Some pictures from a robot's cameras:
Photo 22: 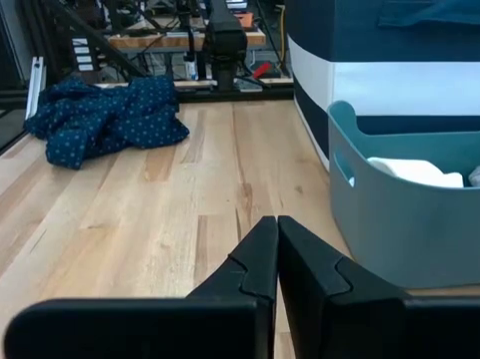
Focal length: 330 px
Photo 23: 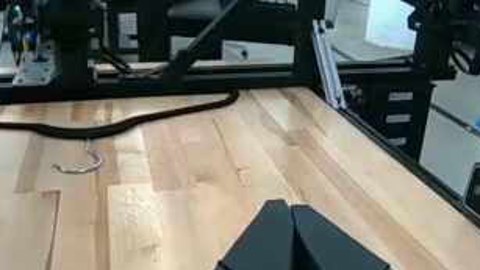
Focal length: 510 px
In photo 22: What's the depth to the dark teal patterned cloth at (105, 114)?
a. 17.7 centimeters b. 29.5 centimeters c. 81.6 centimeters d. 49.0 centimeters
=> d. 49.0 centimeters
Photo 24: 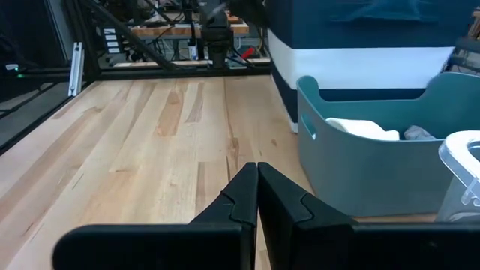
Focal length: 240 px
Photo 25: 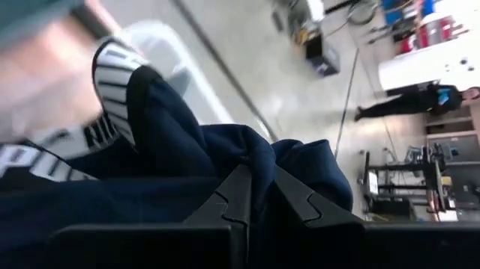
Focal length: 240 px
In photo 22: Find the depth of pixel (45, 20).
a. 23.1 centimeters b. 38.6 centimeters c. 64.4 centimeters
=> c. 64.4 centimeters
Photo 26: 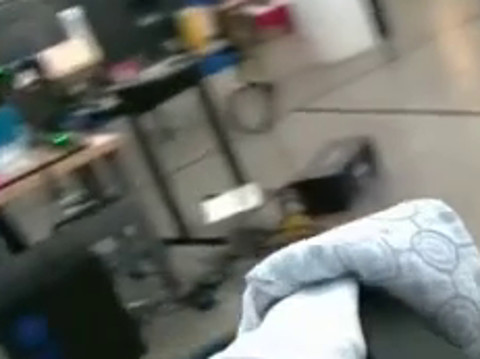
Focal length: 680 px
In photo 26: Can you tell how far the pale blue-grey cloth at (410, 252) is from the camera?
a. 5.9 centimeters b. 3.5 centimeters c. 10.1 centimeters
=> c. 10.1 centimeters
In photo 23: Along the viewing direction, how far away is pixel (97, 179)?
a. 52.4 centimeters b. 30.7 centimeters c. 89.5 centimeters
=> a. 52.4 centimeters
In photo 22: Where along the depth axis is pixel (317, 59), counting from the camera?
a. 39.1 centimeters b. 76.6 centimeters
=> a. 39.1 centimeters
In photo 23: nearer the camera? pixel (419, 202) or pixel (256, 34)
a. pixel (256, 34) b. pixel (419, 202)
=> b. pixel (419, 202)
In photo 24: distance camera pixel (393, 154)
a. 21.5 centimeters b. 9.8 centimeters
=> a. 21.5 centimeters
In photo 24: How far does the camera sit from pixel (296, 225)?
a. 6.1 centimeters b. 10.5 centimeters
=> a. 6.1 centimeters
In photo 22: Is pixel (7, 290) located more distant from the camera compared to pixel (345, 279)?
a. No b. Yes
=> b. Yes
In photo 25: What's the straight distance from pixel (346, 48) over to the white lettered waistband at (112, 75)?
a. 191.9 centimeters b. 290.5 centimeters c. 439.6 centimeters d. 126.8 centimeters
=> c. 439.6 centimeters
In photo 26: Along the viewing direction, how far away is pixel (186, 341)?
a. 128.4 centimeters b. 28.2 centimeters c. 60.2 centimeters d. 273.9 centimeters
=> d. 273.9 centimeters
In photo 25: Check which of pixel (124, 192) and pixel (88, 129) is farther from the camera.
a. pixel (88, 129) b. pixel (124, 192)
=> a. pixel (88, 129)
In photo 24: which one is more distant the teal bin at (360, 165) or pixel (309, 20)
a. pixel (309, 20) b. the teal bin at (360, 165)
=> a. pixel (309, 20)
